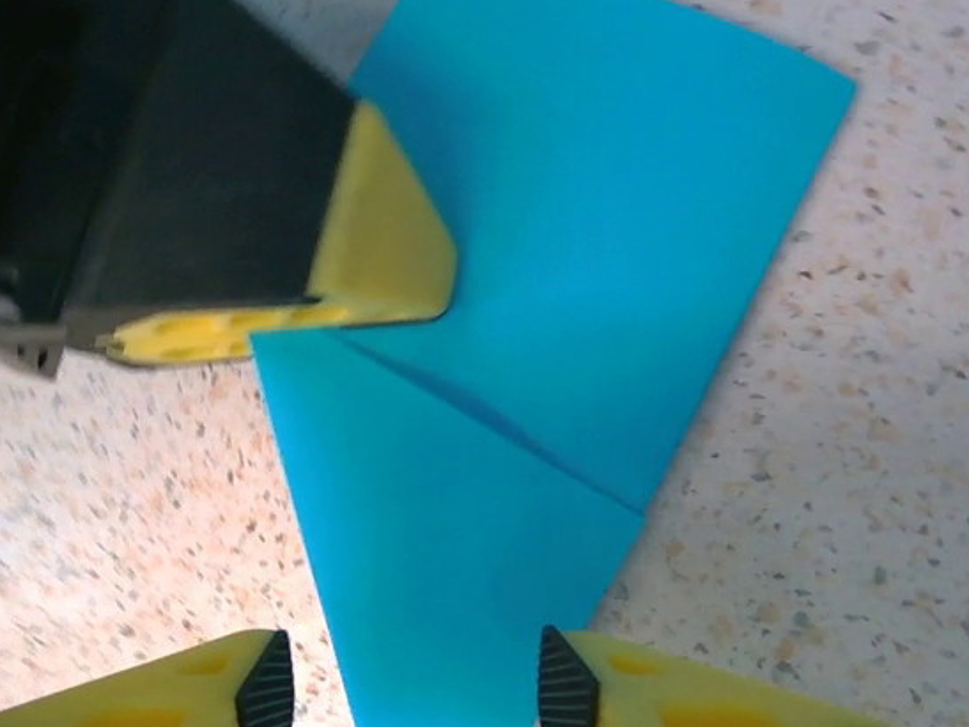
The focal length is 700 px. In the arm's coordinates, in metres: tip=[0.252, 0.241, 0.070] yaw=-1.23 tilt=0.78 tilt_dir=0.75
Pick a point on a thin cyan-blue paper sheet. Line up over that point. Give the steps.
Thin cyan-blue paper sheet: at (613, 148)
Spot straight below the gripper: (505, 637)
Error right in the image ≈ 0.029 m
Error up in the image ≈ 0.102 m
Image right, in the arm's axes = (cos(yaw), sin(yaw)) = (cos(-1.23), sin(-1.23)) = (0.334, -0.942)
Image up, in the arm's axes = (-sin(yaw), cos(yaw)) = (0.942, 0.334)
Move = error right * image right + error up * image up = 0.029 * (0.334, -0.942) + 0.102 * (0.942, 0.334) = (0.106, 0.007) m
Target = tip + move = (0.252, 0.241) + (0.106, 0.007) = (0.358, 0.248) m
Distance to move = sqrt(0.106^2 + 0.007^2) = 0.106 m
Already lined up (within 0.02 m)? 0.106 >= 0.02, so no
